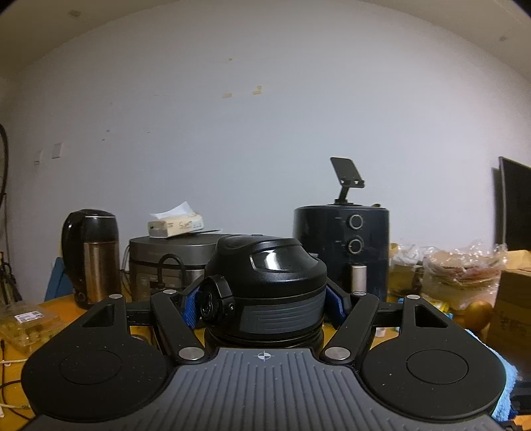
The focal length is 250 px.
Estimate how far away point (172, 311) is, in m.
0.083
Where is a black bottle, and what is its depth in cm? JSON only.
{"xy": [265, 284], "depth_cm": 10.0}
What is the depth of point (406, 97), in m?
0.973
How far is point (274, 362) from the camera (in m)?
0.060
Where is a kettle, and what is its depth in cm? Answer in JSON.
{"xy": [91, 255], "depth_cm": 53.0}
